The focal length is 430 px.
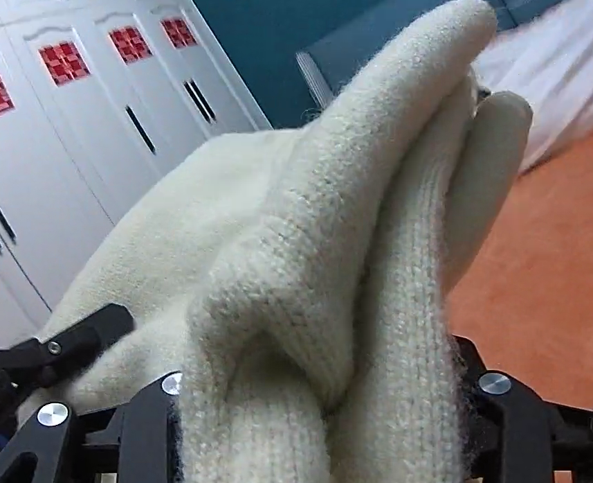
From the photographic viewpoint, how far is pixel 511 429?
0.218 ft

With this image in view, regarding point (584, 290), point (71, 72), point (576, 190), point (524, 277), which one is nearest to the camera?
point (584, 290)

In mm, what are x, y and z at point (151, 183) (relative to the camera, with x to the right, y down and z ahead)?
(-586, -220, 1649)

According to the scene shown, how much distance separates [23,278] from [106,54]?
1.063 meters

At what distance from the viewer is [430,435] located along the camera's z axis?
0.221ft

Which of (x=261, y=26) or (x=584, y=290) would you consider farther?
(x=261, y=26)

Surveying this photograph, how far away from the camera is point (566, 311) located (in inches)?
19.19

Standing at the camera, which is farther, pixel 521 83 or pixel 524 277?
pixel 521 83

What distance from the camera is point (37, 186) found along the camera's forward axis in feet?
4.087

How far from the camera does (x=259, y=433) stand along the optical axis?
0.070 meters

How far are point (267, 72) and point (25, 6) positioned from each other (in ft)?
4.385

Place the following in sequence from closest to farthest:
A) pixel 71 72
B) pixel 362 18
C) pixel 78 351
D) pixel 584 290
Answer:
pixel 78 351
pixel 584 290
pixel 71 72
pixel 362 18

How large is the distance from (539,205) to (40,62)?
1732mm

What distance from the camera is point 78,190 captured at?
1380 mm

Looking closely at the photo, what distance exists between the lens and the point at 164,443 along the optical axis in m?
0.069

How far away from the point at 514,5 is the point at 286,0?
115.0 centimetres

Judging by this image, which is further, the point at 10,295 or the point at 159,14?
the point at 159,14

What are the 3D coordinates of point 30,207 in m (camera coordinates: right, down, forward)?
(-0.873, -0.088, 1.207)

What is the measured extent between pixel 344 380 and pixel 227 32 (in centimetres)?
248.2

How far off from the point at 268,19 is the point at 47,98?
1.251 meters

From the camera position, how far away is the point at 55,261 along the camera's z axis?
123.3cm

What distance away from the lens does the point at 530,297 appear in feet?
1.845

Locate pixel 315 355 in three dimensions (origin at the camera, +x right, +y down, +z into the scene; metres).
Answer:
(0.003, 0.021, 0.076)
